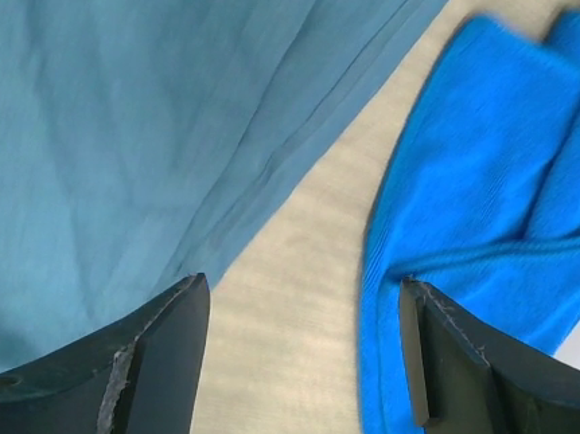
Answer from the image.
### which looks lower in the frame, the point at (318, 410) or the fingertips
the point at (318, 410)

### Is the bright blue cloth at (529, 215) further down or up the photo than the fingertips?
up

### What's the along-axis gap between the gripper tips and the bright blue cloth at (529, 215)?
about 3.6 inches

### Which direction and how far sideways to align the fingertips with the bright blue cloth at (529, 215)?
right 4.3 inches

